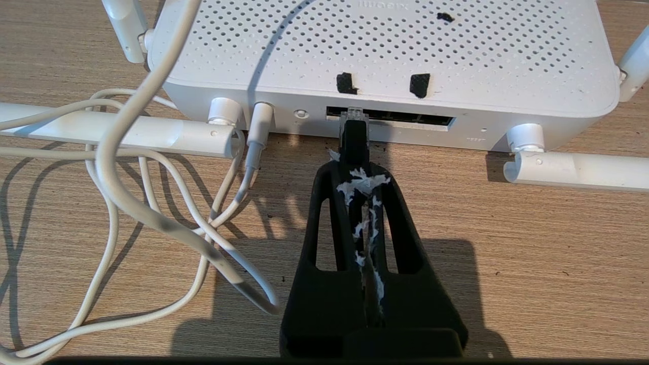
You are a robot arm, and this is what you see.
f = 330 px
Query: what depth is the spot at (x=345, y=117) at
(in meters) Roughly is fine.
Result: It's roughly 0.13 meters from the lens.
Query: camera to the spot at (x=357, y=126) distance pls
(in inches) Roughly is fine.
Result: Roughly 5 inches.
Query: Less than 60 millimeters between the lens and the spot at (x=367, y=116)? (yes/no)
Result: no
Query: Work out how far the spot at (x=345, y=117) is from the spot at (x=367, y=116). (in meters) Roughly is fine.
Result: They're about 0.01 meters apart.
